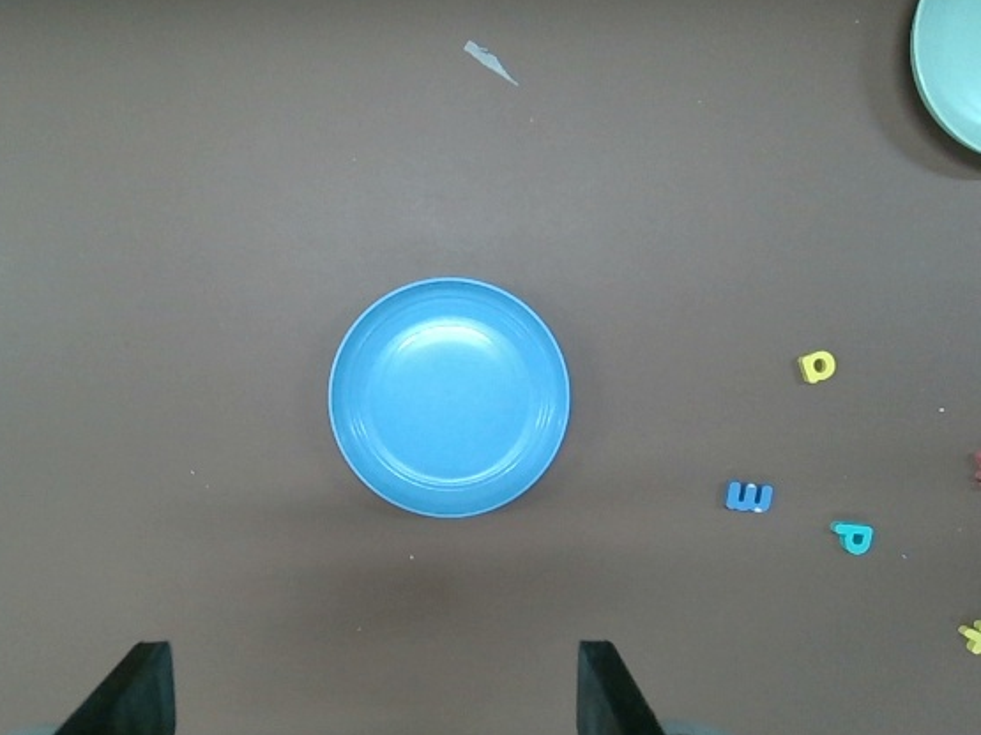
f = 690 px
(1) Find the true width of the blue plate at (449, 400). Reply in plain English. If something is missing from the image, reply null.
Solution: From the image, the width of the blue plate at (449, 400) is estimated at 19.9 cm.
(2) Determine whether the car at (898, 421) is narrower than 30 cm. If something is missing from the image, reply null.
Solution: null
